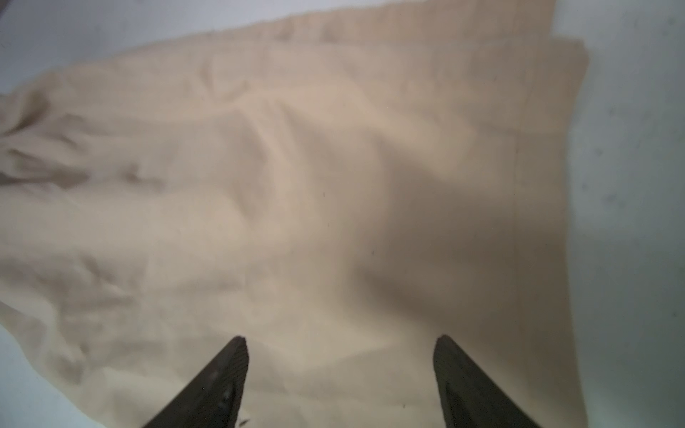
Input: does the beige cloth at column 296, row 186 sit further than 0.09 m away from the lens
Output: Yep
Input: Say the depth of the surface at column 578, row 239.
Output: The surface at column 578, row 239 sits about 0.147 m away.
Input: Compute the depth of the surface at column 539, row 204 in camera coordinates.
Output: It's 0.154 m away.
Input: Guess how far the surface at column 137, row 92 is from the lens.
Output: Estimated at 0.243 m.
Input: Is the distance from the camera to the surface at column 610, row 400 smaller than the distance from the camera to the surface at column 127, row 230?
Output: Yep
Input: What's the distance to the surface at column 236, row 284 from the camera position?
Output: I'd say 0.177 m.
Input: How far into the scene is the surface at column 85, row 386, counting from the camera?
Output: Its depth is about 0.181 m.
